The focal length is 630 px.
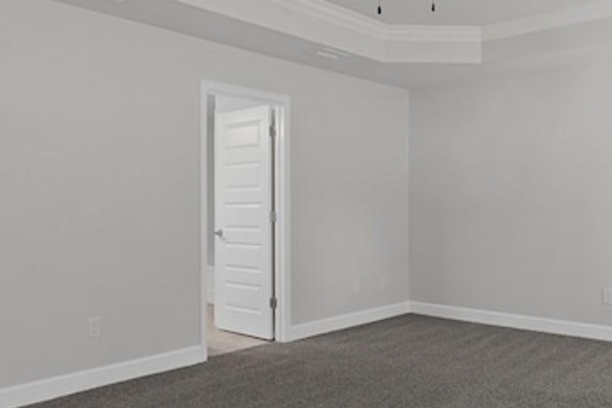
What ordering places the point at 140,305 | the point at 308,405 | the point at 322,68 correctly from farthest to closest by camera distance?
the point at 322,68 → the point at 140,305 → the point at 308,405

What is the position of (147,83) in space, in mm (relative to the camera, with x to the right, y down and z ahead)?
(-1132, -871, 4705)

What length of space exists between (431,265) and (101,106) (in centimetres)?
382

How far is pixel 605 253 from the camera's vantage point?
5.41 m

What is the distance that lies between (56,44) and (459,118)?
3.90 m

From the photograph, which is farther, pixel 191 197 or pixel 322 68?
pixel 322 68

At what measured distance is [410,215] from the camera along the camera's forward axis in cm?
693

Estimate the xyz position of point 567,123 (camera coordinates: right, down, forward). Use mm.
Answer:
(2439, -748, 5653)

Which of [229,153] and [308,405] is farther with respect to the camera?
[229,153]

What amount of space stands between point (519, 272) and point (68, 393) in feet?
13.3

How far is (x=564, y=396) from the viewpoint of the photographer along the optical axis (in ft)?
12.7

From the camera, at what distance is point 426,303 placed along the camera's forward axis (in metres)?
6.80

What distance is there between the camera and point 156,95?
476cm

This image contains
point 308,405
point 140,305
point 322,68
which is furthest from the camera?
point 322,68

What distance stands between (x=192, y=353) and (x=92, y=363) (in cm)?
80

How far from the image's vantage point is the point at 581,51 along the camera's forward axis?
200 inches

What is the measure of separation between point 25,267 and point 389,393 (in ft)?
7.97

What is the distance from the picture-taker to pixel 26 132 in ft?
13.5

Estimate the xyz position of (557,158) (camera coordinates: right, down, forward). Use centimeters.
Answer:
(237, -43, 573)

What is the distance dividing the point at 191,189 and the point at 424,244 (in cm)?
289

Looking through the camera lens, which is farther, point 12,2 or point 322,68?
point 322,68

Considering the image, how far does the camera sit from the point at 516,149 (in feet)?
19.8

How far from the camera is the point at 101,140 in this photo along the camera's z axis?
175 inches
